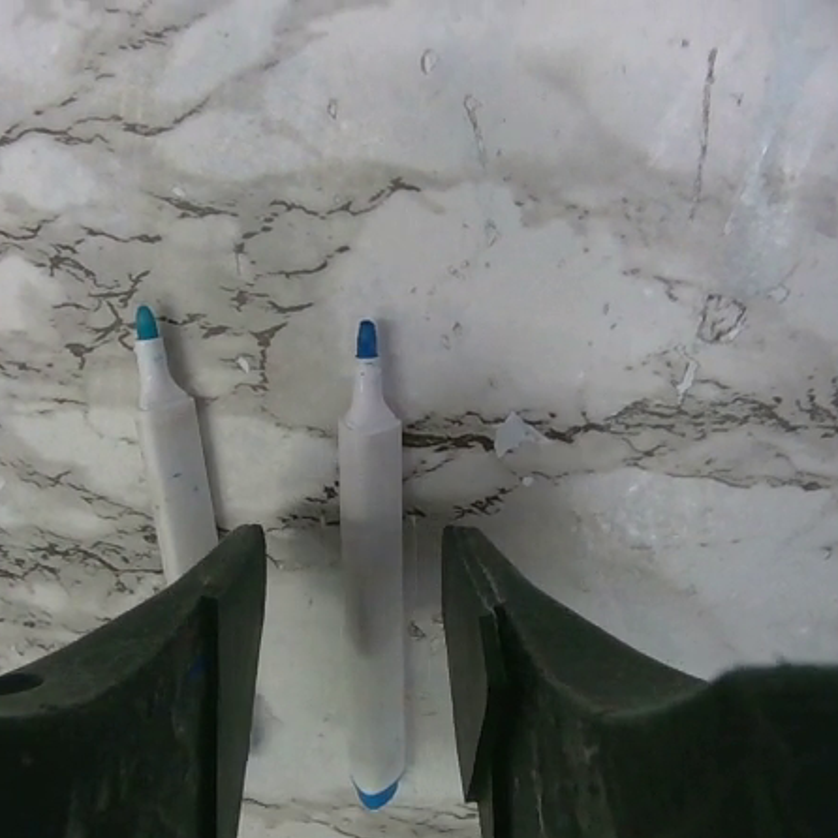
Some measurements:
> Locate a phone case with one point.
Not visible
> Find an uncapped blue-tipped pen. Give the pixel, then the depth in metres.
(374,577), 0.15 metres
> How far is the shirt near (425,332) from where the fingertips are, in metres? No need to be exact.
Not visible
